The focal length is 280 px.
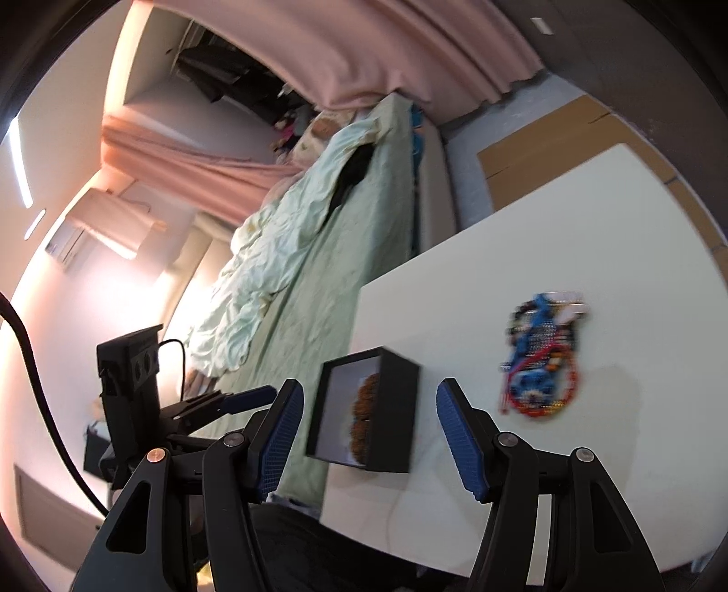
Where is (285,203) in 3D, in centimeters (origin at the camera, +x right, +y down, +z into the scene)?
(-41.0, -54.7, 127.3)

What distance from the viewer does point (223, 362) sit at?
1.022m

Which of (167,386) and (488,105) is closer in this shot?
(488,105)

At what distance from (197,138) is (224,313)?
5.157 feet

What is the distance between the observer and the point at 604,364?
0.142 meters

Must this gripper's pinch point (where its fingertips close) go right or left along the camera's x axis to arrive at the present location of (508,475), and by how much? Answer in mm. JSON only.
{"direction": "right", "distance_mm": 38}

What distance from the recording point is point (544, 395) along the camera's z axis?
6.49 inches

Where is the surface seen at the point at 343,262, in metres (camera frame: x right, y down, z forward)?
(-0.051, -0.106, 0.579)

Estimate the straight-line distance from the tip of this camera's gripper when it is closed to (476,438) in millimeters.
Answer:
60

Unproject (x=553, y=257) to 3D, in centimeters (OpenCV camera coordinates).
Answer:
(16.8, -5.1, 21.0)

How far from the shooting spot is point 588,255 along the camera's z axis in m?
0.179

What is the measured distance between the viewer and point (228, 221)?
2229mm

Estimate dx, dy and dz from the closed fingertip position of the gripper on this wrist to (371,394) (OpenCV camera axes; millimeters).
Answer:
(2, 34, 110)

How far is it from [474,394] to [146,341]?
0.279 meters

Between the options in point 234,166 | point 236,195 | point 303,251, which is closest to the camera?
point 303,251

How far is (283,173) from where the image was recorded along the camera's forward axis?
1767mm

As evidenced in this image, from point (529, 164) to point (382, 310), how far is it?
944mm

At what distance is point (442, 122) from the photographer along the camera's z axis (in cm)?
130.5

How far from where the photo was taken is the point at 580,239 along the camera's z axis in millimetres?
190

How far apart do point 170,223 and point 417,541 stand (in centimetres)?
278.8

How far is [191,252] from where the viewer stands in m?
2.087

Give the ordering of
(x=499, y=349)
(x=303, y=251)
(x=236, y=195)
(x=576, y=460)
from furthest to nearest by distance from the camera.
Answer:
(x=236, y=195), (x=303, y=251), (x=499, y=349), (x=576, y=460)

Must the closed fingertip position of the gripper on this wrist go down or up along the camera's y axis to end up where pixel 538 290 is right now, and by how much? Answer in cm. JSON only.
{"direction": "up", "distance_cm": 5.7}

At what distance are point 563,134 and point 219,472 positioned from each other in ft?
4.195

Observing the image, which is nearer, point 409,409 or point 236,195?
point 409,409

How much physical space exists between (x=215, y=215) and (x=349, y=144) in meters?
1.960

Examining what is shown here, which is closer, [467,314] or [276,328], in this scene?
[467,314]
